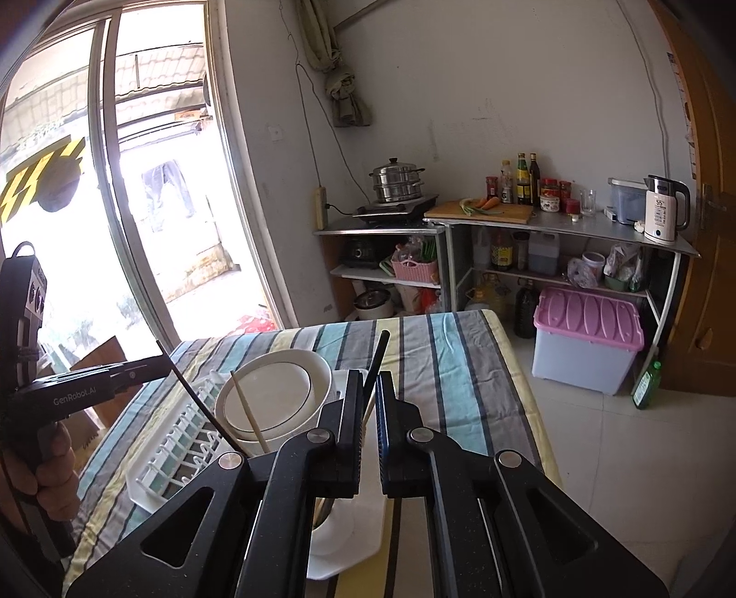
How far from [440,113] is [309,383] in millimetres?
1526

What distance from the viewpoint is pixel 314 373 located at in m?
0.329

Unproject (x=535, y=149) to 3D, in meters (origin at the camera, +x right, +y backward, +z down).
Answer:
(0.823, -1.035, -0.773)

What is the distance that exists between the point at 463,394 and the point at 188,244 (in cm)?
313.9

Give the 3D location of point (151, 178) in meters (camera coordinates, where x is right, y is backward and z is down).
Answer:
(-2.101, -1.965, -1.277)

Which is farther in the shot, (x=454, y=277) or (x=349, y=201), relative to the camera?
(x=349, y=201)

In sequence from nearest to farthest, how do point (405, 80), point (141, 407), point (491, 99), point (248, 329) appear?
point (141, 407) < point (491, 99) < point (405, 80) < point (248, 329)

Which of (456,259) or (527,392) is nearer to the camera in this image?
(527,392)

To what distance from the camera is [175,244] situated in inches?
96.99

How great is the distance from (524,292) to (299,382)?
136.0 cm

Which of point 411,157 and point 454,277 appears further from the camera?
point 411,157

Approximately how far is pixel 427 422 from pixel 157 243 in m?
3.089

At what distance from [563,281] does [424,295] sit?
2.528 feet

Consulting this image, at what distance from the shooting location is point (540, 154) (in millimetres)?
1031

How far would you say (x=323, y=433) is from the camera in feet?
0.257

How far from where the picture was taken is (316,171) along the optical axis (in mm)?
1411

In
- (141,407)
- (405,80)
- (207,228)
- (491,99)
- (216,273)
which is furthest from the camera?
(216,273)

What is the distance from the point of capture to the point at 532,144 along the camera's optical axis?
103.1cm

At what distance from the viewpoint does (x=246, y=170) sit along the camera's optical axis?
1.173m

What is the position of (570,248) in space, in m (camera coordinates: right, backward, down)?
(1.021, -1.125, -0.301)

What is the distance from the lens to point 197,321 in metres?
2.482

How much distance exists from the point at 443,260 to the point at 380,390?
45.57 inches

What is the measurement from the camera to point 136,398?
1.493 feet
